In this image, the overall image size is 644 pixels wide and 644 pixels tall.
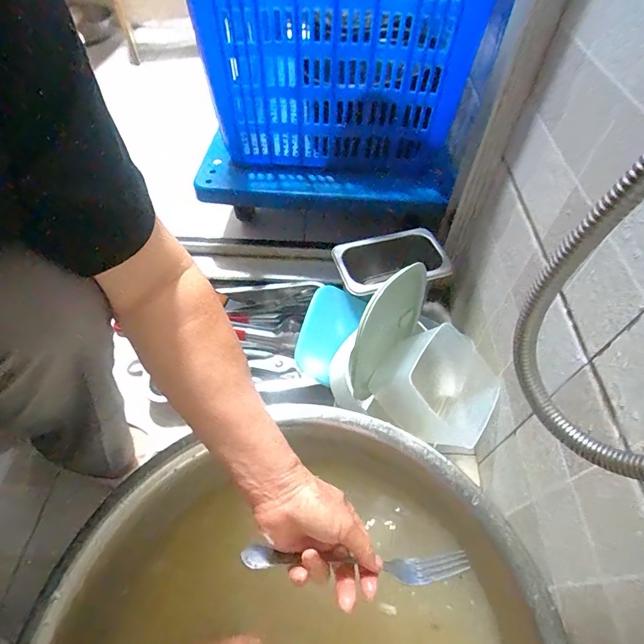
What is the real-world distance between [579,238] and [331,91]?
1.745ft

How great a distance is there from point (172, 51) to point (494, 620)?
1.70 m

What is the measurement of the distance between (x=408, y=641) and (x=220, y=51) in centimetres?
79.3

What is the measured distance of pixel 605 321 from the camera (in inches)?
11.83

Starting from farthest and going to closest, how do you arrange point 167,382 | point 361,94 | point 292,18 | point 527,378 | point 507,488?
point 361,94 > point 292,18 > point 507,488 > point 167,382 > point 527,378

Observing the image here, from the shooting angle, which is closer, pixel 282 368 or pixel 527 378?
pixel 527 378

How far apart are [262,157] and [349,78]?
0.19 metres

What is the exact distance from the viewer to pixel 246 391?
0.34m

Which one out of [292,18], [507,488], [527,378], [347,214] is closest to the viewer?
[527,378]

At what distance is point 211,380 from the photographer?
1.057ft

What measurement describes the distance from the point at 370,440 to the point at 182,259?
0.923 feet

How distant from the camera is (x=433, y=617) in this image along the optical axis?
401mm

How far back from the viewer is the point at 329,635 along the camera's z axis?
404 millimetres

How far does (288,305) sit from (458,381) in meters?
0.31

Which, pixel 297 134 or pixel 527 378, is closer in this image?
pixel 527 378

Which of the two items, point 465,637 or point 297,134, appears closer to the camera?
point 465,637

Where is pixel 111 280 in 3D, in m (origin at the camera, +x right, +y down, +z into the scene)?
(-0.158, -0.031, 0.290)

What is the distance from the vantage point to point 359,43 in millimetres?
549

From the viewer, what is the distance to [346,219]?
2.313 feet

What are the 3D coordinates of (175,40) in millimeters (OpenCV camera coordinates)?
(-497, -957, 1317)

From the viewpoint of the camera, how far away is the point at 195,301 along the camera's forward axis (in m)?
0.32

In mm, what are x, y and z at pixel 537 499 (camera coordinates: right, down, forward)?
(216, 178, 389)

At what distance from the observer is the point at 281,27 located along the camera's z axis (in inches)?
20.98
